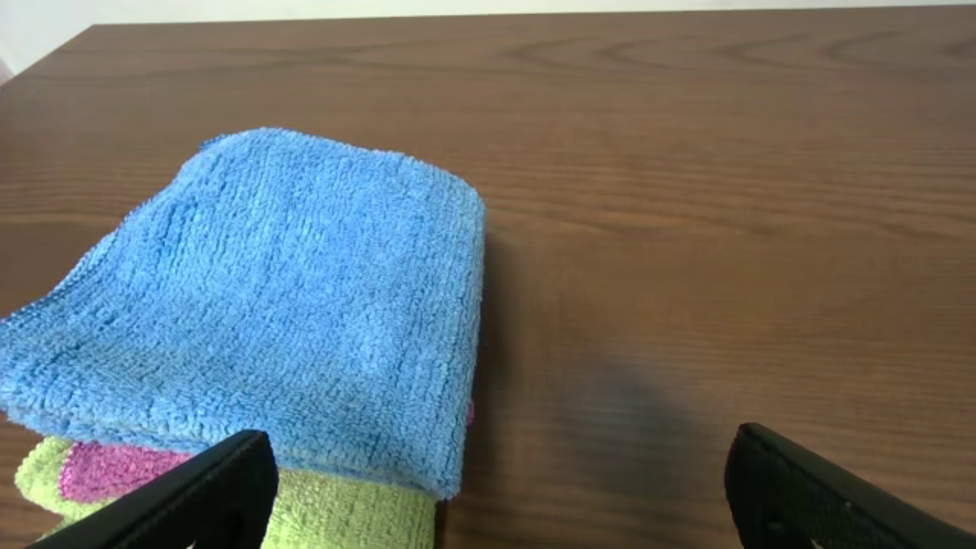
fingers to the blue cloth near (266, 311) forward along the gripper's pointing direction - 0.072 m.
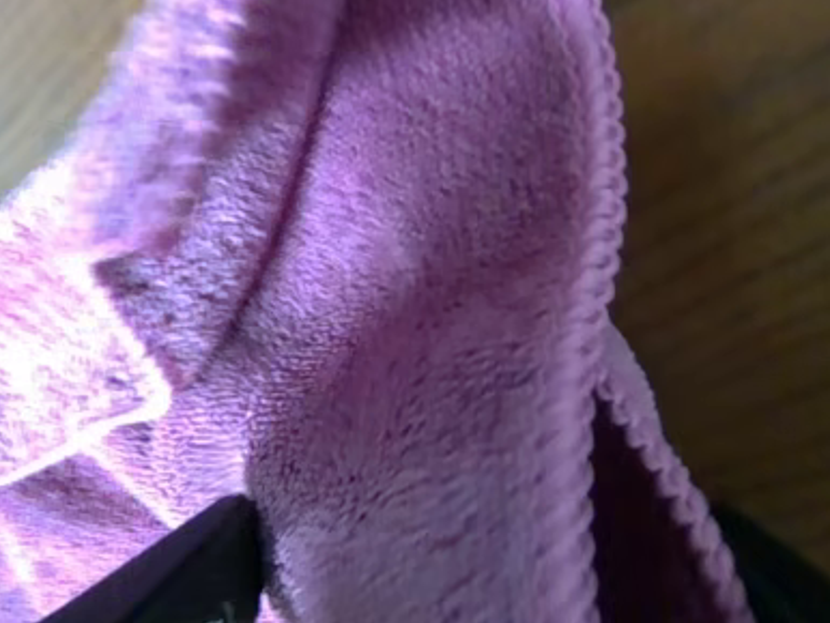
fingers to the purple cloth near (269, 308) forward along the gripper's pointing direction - 0.034 m.
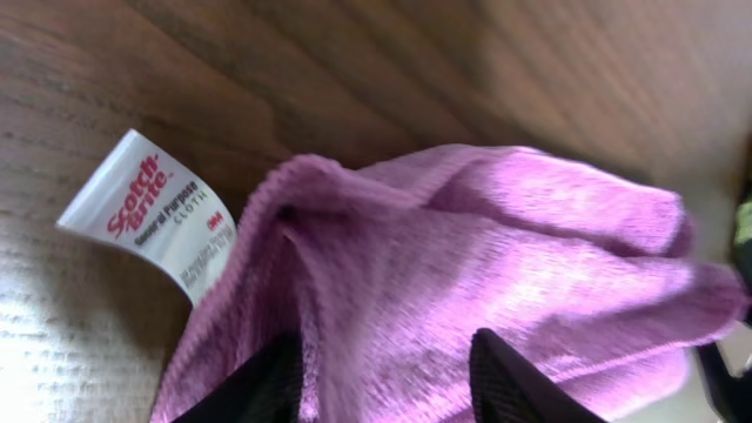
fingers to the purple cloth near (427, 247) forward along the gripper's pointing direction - 0.032 m.
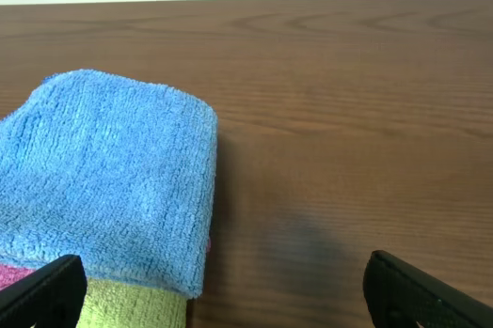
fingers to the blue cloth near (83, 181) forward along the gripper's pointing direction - 0.073 m.
